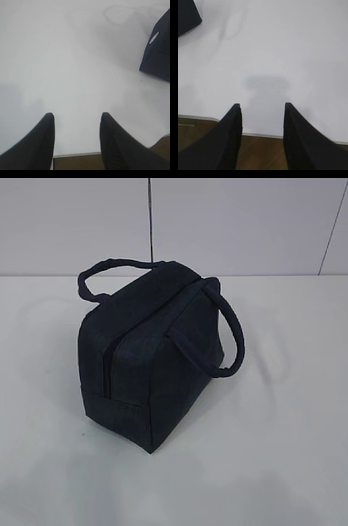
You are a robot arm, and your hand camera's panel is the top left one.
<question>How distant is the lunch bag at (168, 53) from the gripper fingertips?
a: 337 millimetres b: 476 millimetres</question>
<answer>a</answer>
